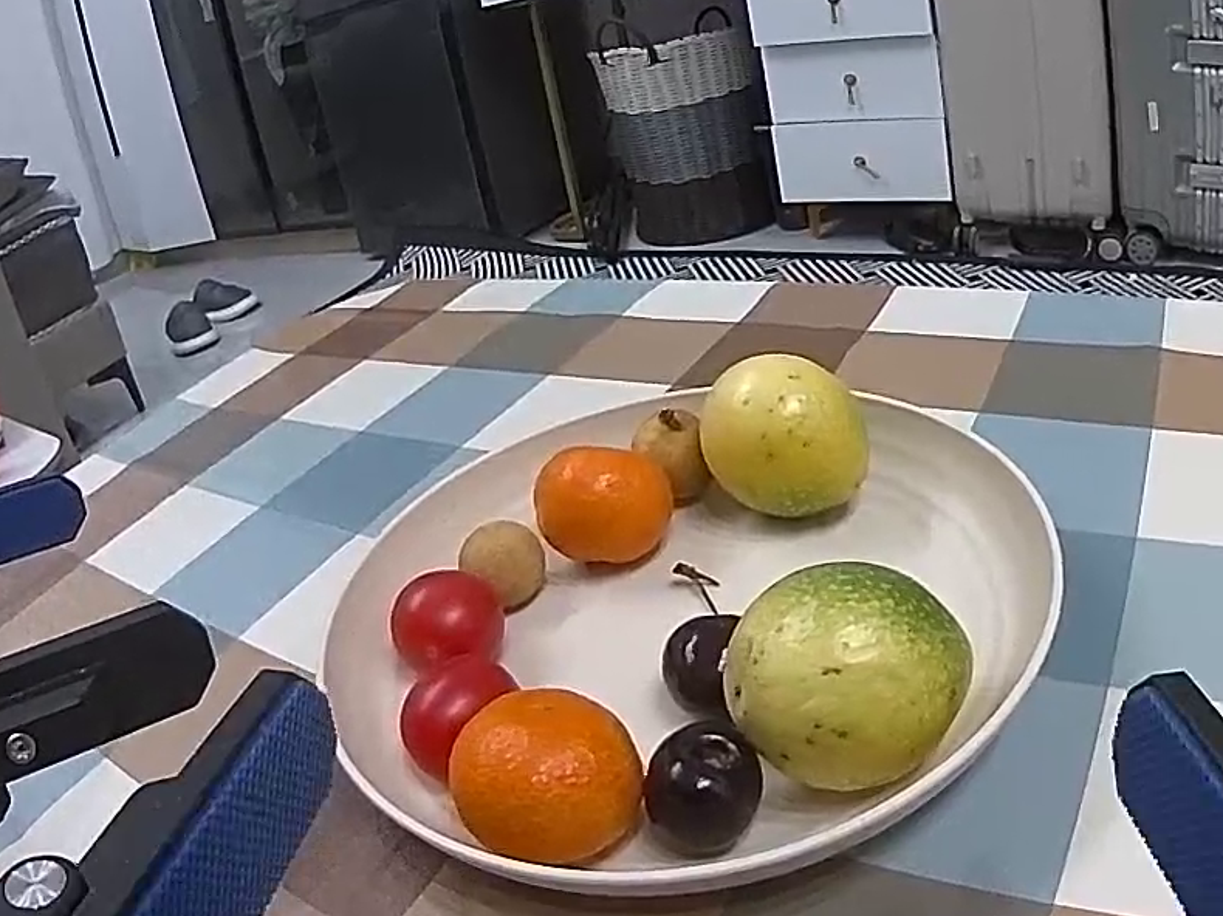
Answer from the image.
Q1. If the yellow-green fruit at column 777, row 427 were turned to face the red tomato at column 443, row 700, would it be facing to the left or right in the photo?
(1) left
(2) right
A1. 1

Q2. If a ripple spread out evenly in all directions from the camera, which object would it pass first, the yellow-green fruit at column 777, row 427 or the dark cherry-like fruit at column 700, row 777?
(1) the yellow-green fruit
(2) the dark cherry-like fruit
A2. 2

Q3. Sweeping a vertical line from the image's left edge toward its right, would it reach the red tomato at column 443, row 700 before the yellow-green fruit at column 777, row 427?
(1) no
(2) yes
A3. 2

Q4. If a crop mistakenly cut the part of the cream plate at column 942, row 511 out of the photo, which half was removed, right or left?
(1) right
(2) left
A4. 1

